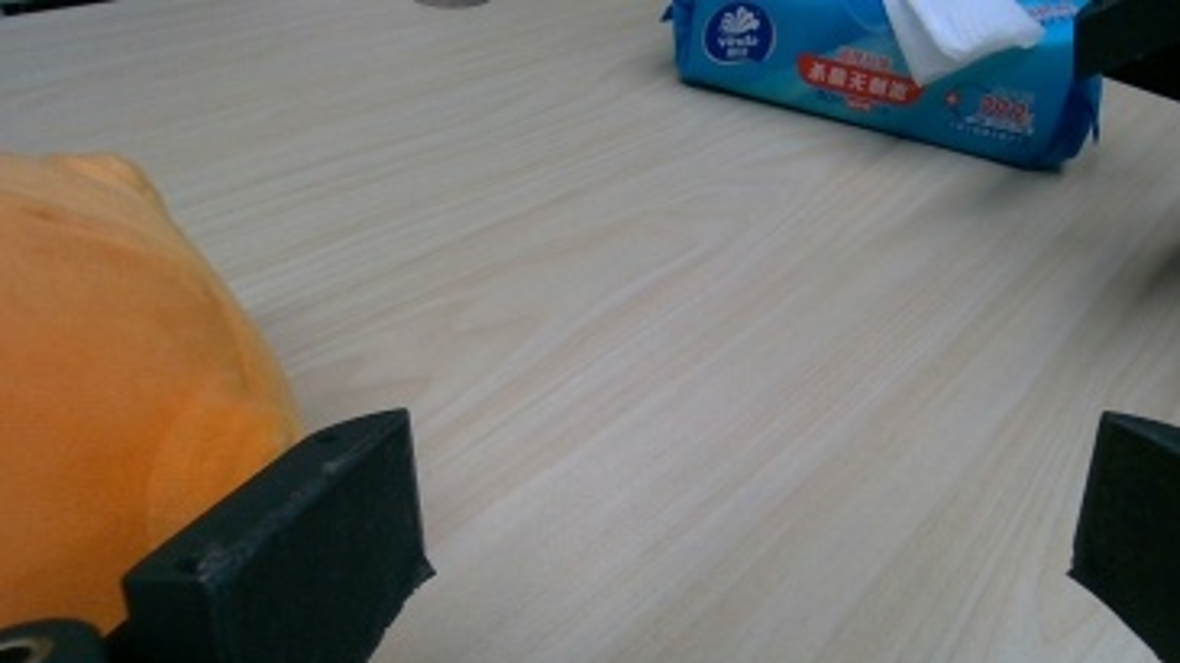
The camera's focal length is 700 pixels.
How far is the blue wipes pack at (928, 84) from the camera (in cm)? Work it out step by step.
True size ≈ 18.7 cm
Edge pixels: (696, 84), (1097, 84)
Apparent size = 1097 - 696 = 401 px
Distance from the camera = focal length × true size / apparent size = 700 × 18.7 / 401 = 32.6 cm
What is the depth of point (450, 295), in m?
0.233
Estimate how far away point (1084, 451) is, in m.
0.208
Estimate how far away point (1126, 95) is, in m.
0.417
